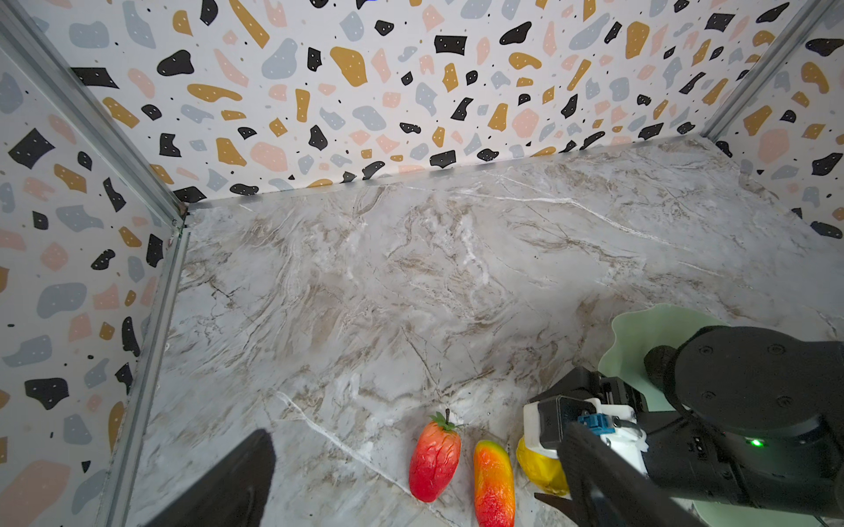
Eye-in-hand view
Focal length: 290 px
By how much should the gripper move forward to bring its tips level with the red strawberry? Tell me briefly.
Close to 0.13 m.
Should the arm shift up or down, in the image from its camera, to be aimed at the red strawberry? Tell me briefly.
Down from the camera's view.
Is the red strawberry leftwards compared to the claw? Write 1 for yes and 0 for no.
0
